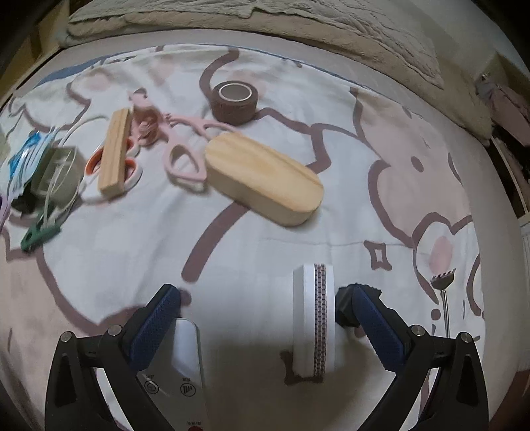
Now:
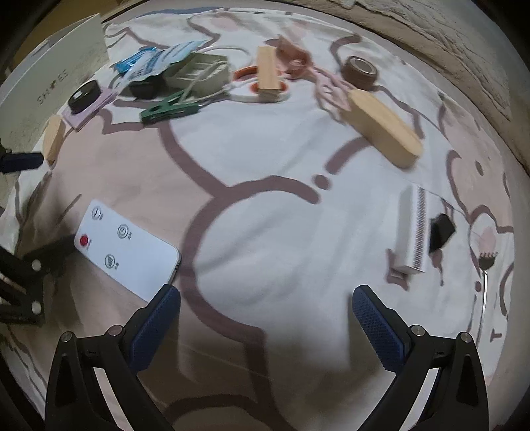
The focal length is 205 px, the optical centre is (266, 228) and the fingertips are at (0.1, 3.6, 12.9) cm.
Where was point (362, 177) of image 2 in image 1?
[232, 271]
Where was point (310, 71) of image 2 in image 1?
[162, 130]
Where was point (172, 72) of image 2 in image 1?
[36, 182]
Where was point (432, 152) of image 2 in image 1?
[344, 181]
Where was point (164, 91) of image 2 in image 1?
[38, 202]
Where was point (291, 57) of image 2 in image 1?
[140, 119]
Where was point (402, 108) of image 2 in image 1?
[297, 131]
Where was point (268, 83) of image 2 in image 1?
[107, 177]
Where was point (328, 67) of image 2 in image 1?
[194, 109]
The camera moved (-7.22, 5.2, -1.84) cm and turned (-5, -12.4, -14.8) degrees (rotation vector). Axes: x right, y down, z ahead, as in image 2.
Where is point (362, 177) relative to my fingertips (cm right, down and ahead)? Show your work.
Same point in image 1: (232, 271)
Lens distortion: too large to triangulate
Depth ≈ 14.2 cm
Right of the camera ≈ 7.4 cm
Down from the camera ≈ -3.9 cm
Offset = (right, down, depth) - fingertips = (7.4, -3.9, 14.2) - (0.1, 3.6, 12.9) = (7.3, -7.5, 1.3) cm
Would the fingertips close on that exact spot? no
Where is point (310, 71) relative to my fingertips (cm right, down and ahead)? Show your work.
Same point in image 1: (162, 130)
Lens distortion: too large to triangulate
Depth ≈ 15.6 cm
Right of the camera ≈ 4.4 cm
Down from the camera ≈ -15.6 cm
Offset = (right, down, depth) - fingertips = (4.4, -15.6, 15.6) - (0.1, 3.6, 12.9) = (4.3, -19.2, 2.7) cm
Would the fingertips close on that exact spot? no
